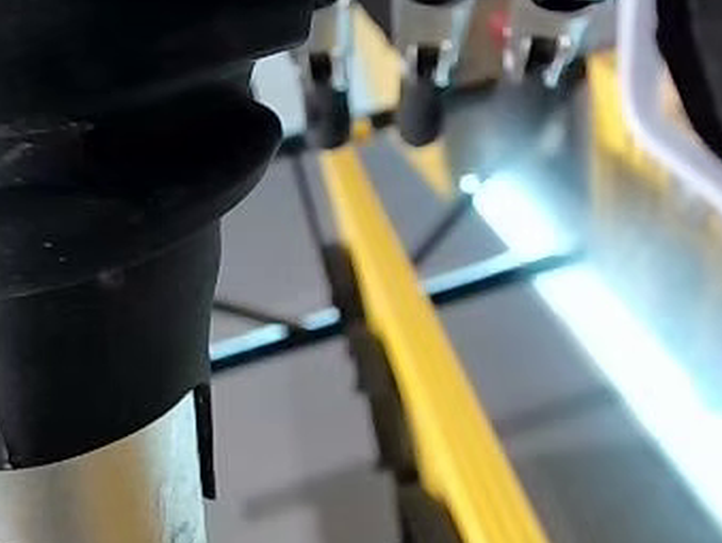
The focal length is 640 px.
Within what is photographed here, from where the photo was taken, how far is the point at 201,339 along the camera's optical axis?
0.069 meters

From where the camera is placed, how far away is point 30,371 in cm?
5.7

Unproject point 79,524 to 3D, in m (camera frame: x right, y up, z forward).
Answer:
(-0.029, -0.026, 0.067)

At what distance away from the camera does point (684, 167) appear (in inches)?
18.99

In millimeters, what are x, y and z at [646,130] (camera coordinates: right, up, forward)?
(228, 112, 515)

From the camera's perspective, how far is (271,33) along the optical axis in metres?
0.061

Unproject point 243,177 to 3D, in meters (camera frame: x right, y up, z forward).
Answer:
(-0.012, 0.009, 0.064)

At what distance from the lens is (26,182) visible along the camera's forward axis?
0.165 feet

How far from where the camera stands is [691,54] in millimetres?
450

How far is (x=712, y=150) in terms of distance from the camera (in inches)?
17.93

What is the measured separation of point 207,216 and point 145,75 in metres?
0.015

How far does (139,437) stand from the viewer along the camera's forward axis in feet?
0.218

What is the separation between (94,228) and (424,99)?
0.473ft

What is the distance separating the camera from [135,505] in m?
0.069
